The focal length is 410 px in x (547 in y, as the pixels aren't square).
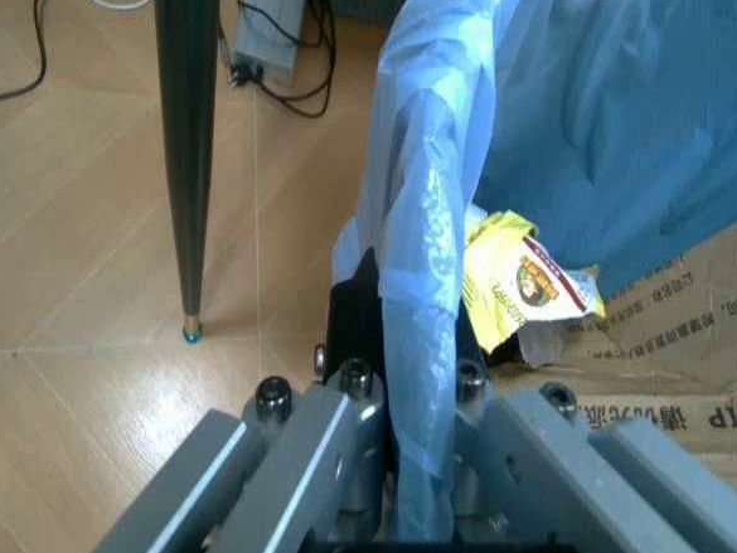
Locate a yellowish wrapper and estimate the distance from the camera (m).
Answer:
(523, 276), 0.157 m

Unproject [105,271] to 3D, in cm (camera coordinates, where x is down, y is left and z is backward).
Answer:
(-0.7, 46.8, -70.8)

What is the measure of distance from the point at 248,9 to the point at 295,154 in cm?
26.2

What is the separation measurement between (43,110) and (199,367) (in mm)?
477

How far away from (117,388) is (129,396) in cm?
2.1

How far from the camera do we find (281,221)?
82.1 centimetres

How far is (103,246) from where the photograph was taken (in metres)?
0.718

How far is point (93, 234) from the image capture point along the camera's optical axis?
718 mm

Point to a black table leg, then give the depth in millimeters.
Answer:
[188, 132], 356 millimeters

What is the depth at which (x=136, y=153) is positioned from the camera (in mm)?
774

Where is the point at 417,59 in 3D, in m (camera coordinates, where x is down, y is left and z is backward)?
(-0.040, -0.012, -0.101)

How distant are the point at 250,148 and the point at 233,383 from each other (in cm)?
36.4

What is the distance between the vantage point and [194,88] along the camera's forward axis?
326 millimetres

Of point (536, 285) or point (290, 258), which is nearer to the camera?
point (536, 285)

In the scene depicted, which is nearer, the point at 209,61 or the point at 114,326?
the point at 209,61

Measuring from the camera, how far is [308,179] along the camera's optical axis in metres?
0.860

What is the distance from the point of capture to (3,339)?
643 millimetres

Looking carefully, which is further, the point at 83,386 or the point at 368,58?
the point at 368,58

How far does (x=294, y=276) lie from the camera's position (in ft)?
2.626
